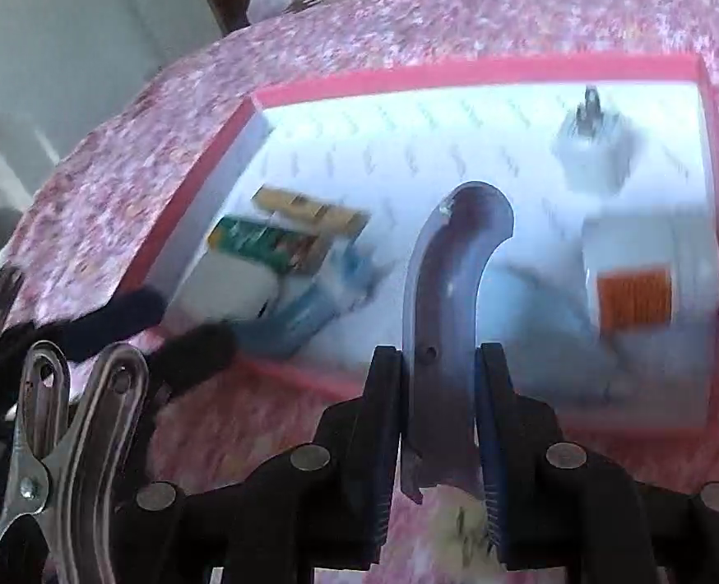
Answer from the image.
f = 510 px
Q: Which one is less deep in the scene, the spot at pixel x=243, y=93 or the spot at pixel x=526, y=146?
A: The spot at pixel x=526, y=146.
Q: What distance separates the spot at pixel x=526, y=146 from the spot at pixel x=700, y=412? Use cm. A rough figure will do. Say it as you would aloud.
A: Fifteen centimetres.
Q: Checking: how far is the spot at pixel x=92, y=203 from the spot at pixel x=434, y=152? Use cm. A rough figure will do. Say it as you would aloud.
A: Thirty-three centimetres.
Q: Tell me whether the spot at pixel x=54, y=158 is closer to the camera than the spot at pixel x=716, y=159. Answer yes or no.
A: No.
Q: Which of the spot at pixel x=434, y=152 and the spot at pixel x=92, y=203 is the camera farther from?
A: The spot at pixel x=92, y=203.
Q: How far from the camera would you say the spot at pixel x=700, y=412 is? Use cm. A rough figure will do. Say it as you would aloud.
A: Thirteen centimetres.
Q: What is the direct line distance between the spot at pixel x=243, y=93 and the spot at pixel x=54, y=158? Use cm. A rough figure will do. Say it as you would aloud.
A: One hundred twenty-six centimetres.
